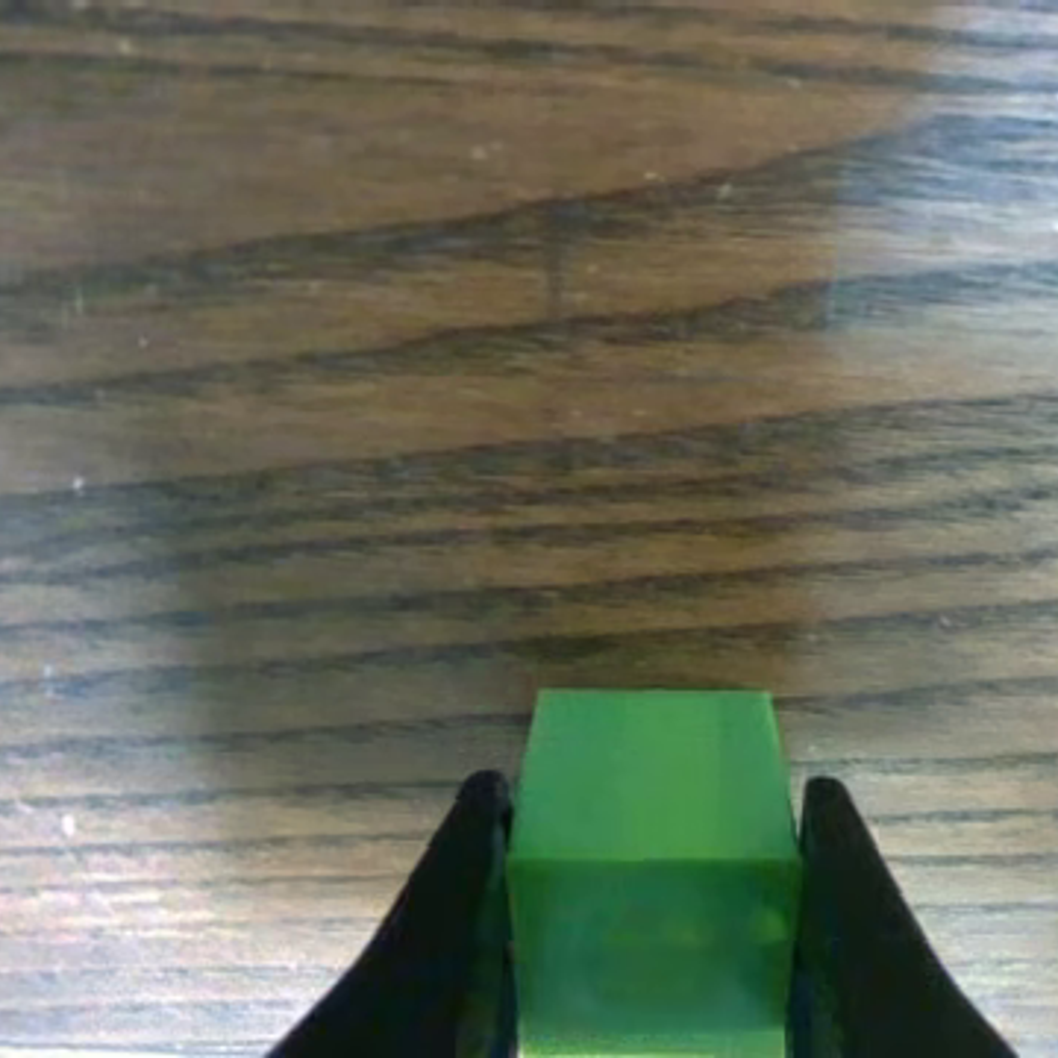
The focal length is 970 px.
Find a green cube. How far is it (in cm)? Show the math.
Position in the image: (653, 862)
Endpoints: (509, 874), (797, 874)
Size in pixels = 797 − 509 = 288 px
True size ≈ 2.5 cm
Depth = focal length × true size / size in pixels = 970 × 2.5 / 288 = 8.4 cm
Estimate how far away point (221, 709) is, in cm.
10.7
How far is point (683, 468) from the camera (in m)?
0.095
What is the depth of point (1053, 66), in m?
0.081
